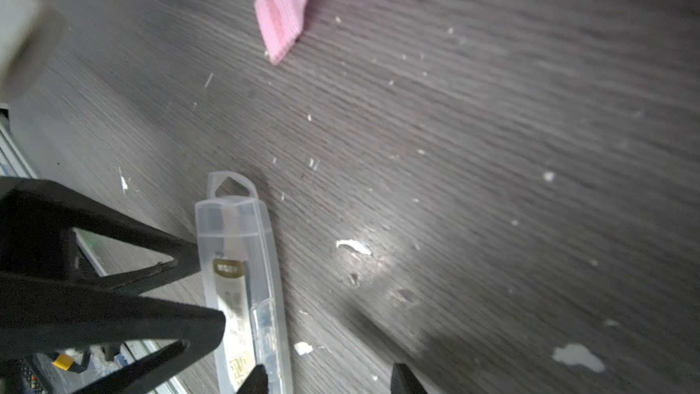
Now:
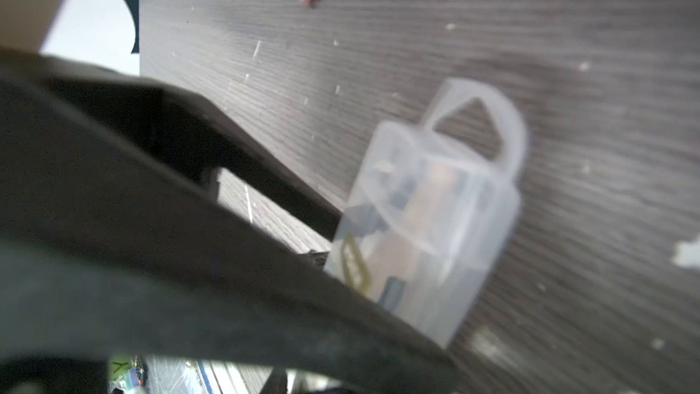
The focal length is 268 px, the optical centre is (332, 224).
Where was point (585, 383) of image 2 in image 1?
out of view
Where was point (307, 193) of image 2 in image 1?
moved
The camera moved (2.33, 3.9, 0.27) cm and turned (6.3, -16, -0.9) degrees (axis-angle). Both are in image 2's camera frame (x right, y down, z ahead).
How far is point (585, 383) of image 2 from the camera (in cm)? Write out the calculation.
Same point in image 1: out of view, so can't triangulate
Depth by eye: about 6.0 cm
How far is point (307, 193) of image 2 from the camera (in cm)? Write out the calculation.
Same point in image 1: it moved, so can't triangulate
Depth by eye: about 8.1 cm
